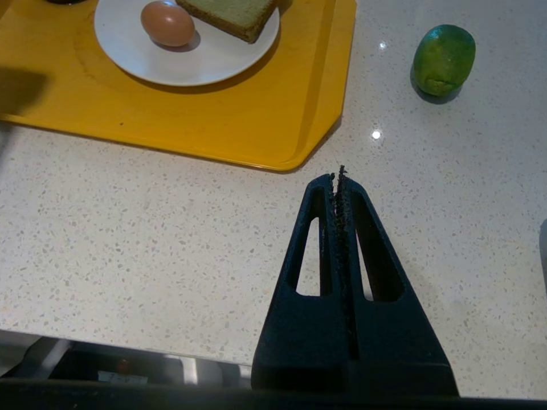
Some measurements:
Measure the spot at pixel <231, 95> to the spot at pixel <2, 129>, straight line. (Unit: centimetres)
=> 21.1 centimetres
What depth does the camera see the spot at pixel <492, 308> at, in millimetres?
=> 273 millimetres
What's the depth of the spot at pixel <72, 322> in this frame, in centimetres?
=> 28.4 centimetres
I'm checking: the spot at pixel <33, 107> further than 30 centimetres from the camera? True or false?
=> True
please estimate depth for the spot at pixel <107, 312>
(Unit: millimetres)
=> 287 millimetres
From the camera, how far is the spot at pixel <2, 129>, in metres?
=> 0.352 metres
